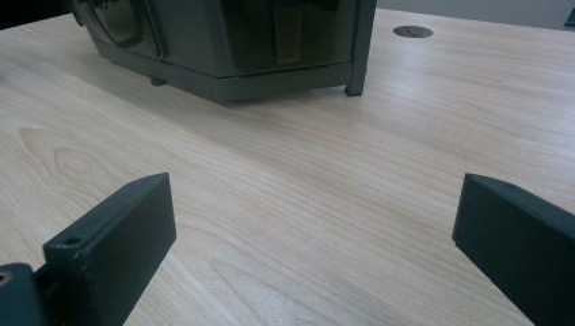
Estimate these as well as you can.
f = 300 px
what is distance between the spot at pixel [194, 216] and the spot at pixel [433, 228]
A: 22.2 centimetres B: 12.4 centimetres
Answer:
B
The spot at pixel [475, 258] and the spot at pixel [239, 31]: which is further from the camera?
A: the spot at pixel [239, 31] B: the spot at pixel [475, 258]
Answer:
A
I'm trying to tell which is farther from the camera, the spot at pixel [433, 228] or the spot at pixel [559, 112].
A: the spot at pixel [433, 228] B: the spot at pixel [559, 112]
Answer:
B
